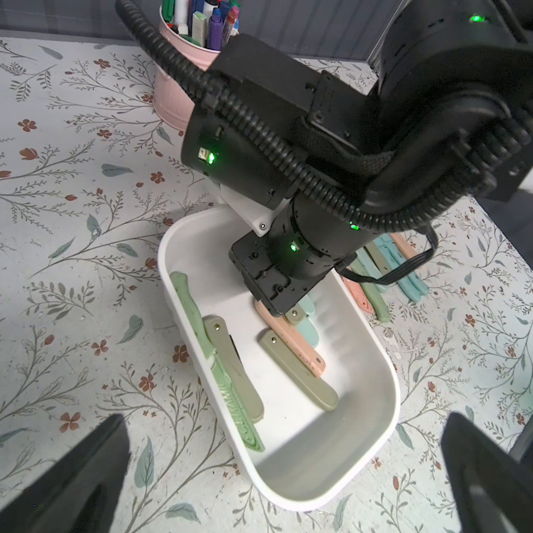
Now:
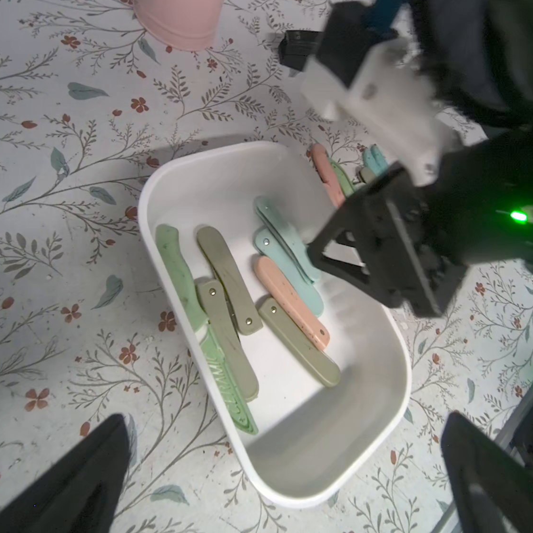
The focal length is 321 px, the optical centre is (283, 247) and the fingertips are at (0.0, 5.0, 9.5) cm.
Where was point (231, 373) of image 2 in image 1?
[238, 397]
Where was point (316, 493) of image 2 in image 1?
[316, 497]
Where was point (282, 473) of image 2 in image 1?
[287, 488]
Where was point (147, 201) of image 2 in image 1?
[164, 250]
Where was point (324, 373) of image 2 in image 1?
[323, 398]
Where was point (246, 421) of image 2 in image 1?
[253, 440]
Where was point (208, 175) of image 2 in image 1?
[212, 229]
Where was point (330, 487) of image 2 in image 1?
[330, 490]
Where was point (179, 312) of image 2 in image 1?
[193, 341]
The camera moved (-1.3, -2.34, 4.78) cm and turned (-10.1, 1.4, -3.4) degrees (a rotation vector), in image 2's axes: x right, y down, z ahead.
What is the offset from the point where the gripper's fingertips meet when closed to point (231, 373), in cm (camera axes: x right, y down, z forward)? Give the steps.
Match in image 1: (238, 397)
Lens distortion: small
Without the rotation = (238, 397) rotated by (10.1, -1.4, 3.4) degrees = (226, 330)
Disparity in y = 330 − 373 = -43 px
Pixels from centre = 330 − 247 = 83 px
Depth = (focal length × move down − pixels from centre × move ahead) / disparity = (321 × (-2.34) − 83 × 4.78) / (-43) = (-751.14 − 396.74) / (-43) = -1147.88 / (-43) = 26.7 cm
Right of the camera ≈ -4.4 cm
Down from the camera ≈ 9.9 cm
Offset = (right, down, depth) − fingertips = (-4.4, 9.9, 26.7) − (0.0, 5.0, 9.5) = (-4.4, 4.9, 17.2) cm
Between the fingers? no
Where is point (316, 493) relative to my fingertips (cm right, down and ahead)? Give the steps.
Match in image 1: (316, 497)
Lens distortion: small
Without the rotation = (316, 497) rotated by (10.1, -1.4, 3.4) degrees = (293, 417)
Disparity in y = 417 − 493 = -76 px
Pixels from centre = 417 − 247 = 170 px
Depth = (focal length × move down − pixels from centre × move ahead) / disparity = (321 × (-2.34) − 170 × 4.78) / (-76) = (-751.14 − 812.6) / (-76) = -1563.74 / (-76) = 20.6 cm
Right of the camera ≈ 2.1 cm
Down from the camera ≈ 14.9 cm
Offset = (right, down, depth) − fingertips = (2.1, 14.9, 20.6) − (0.0, 5.0, 9.5) = (2.1, 9.9, 11.1) cm
Between the fingers? no
